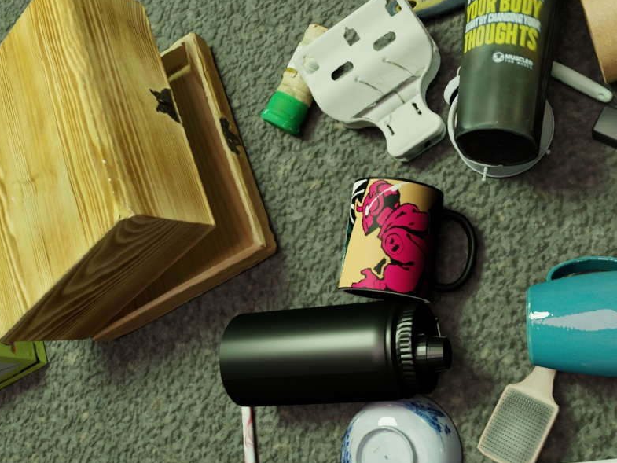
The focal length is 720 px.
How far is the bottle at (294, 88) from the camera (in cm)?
73.7
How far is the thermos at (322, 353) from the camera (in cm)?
63.4
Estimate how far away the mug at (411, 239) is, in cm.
64.4
